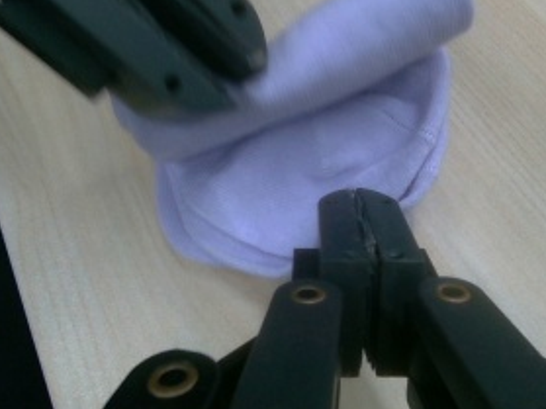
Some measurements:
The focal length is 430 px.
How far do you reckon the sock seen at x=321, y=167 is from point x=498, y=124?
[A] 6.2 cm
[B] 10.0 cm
A
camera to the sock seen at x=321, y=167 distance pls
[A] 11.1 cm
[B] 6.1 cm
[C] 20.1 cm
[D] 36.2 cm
A
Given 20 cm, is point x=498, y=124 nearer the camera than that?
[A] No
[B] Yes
B
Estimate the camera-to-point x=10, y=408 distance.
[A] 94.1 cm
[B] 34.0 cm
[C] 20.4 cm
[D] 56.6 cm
C
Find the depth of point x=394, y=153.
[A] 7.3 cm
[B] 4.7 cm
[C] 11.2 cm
C
